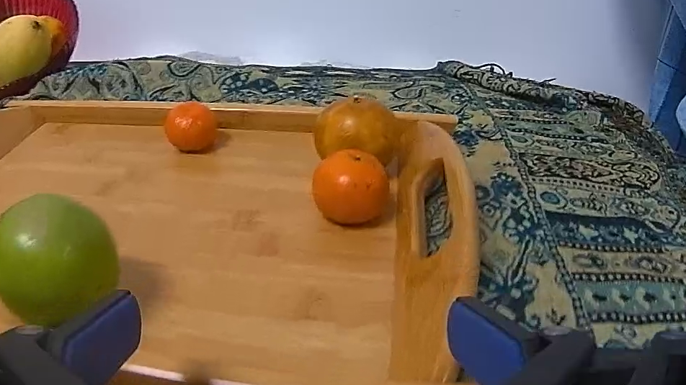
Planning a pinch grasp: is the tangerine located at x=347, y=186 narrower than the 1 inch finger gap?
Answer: no
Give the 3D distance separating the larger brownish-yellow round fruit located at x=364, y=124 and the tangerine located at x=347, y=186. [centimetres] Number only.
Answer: 5.2
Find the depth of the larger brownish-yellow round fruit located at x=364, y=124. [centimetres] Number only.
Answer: 31.3
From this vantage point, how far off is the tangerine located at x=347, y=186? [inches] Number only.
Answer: 10.9
